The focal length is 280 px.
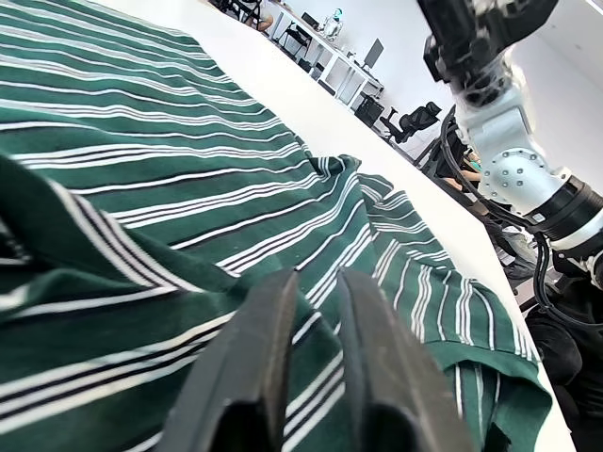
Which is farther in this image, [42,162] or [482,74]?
[482,74]

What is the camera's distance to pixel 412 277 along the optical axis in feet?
0.792

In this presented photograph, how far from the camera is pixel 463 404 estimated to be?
155 mm

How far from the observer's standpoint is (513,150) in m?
0.271

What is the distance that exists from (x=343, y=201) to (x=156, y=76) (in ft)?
0.623

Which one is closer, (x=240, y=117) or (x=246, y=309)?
(x=246, y=309)

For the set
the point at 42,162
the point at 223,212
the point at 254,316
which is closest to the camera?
the point at 254,316

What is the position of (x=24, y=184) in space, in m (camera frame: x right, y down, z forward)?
(-0.079, -0.017, 0.079)

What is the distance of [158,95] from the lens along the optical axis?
22.0 cm

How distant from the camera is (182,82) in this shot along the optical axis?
26.0 centimetres

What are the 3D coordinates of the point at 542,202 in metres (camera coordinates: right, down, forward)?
(0.227, -0.043, 0.278)

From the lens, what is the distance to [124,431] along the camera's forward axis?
0.073m

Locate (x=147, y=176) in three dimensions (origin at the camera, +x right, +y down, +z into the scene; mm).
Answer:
(-83, -36, 146)

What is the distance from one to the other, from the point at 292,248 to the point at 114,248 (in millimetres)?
110

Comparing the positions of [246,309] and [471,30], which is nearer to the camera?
[246,309]

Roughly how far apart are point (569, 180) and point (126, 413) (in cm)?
37.0

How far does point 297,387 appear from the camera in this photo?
0.357 feet

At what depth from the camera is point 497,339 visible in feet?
0.692

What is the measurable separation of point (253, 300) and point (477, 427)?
155 millimetres

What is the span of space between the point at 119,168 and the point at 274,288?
11.7 cm

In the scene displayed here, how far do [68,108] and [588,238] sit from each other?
1.393ft

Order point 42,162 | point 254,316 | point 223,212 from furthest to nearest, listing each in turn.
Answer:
point 223,212 → point 42,162 → point 254,316

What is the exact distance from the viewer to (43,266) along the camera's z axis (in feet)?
0.225
